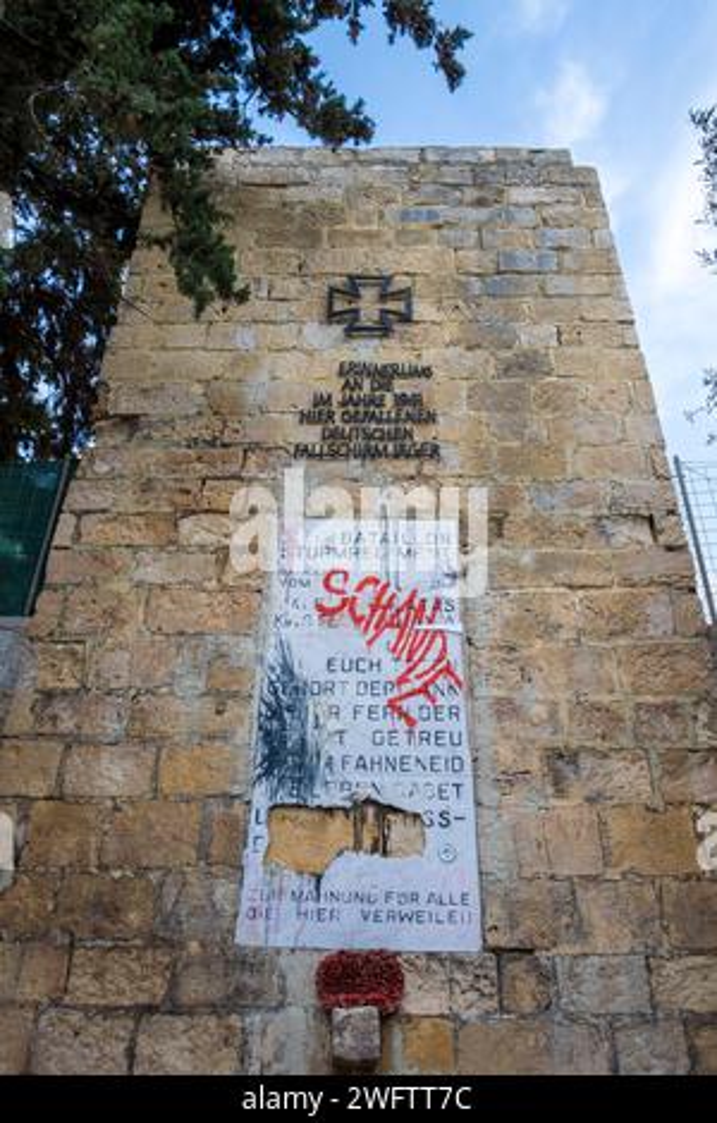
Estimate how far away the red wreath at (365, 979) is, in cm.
270.5
